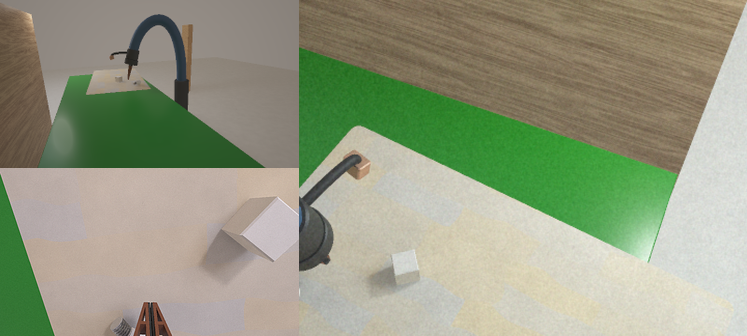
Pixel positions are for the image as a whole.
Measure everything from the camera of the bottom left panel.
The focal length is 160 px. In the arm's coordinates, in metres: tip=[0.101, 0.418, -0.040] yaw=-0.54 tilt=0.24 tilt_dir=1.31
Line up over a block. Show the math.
Block: pixel (265, 227)
Going straight down, the gripper lands at: (150, 286)
Error right in the picture ≈ 0.079 m
Error up in the picture ≈ 0.070 m
Picture right, in the arm's axes = (cos(yaw), sin(yaw)) = (cos(-0.54), sin(-0.54)) = (0.858, -0.514)
Picture up, in the arm's axes = (-sin(yaw), cos(yaw)) = (0.514, 0.858)
Move = error right × picture right + error up × picture up = 0.079 × (0.858, -0.514) + 0.070 × (0.514, 0.858) = (0.104, 0.019) m
Goal = tip + move = (0.101, 0.418) + (0.104, 0.019) = (0.205, 0.437) m
Length of the move = √(0.104² + 0.019²) = 0.106 m
Lined up to begin with (within 0.02 m)? 0.106 ≥ 0.02, so no
